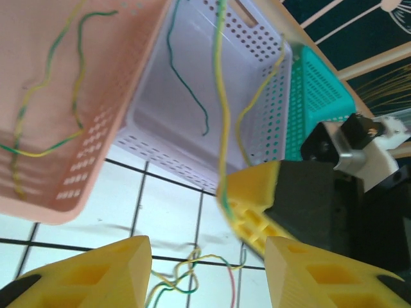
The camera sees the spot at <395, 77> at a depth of 0.57 m.
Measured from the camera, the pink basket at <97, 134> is 0.25 m away.
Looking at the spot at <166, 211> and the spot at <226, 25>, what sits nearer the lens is the spot at <166, 211>.
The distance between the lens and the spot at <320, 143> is 0.20 m.
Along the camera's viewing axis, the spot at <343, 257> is 0.07 m out.
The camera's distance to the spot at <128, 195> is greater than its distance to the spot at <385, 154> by 0.14 m.
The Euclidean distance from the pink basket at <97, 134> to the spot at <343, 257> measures 0.23 m.
